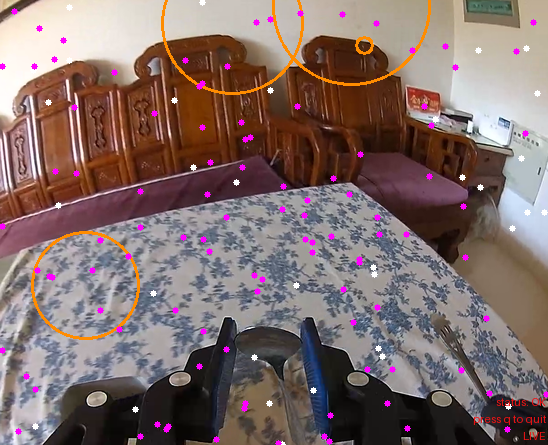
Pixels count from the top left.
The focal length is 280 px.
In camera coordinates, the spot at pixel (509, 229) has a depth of 132.1cm.
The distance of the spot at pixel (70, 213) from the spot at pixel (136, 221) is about 62.7cm.
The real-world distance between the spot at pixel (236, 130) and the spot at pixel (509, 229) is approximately 173.3cm.
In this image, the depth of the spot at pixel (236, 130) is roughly 126.8cm.
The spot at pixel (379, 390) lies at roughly 6.8cm from the camera.
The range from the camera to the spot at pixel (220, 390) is 7.6cm.
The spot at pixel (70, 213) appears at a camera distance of 97.3cm.
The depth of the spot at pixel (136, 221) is 64.2cm.
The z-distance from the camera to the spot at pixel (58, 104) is 96.7cm.
